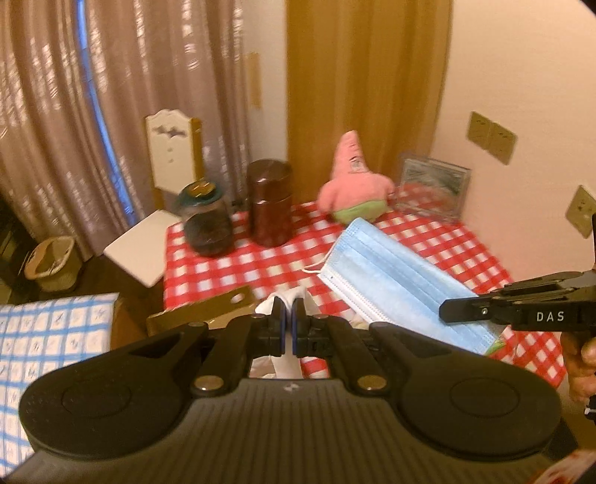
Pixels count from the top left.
**Question:** What's the depth of the spot at column 191, row 64 in this frame in millimetres? Number only.
**Answer:** 1138

**Question:** What's the depth of the spot at column 221, row 85 in this frame in millimetres? Number only.
**Answer:** 1268

**Question:** What's the depth of the spot at column 377, row 251 in this frame in millimetres? Number only.
**Answer:** 242

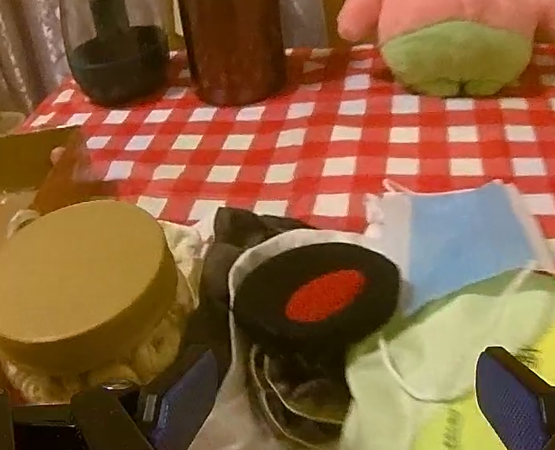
**Question:** What's the depth of the spot at column 479, row 118 in this frame in millimetres? Number only.
**Answer:** 535

**Question:** What's the depth of the spot at column 146, row 311 in this frame in millimetres? Number only.
**Answer:** 232

**Question:** What's the depth of the spot at column 38, row 336 in this frame in millimetres? Number only.
**Answer:** 216

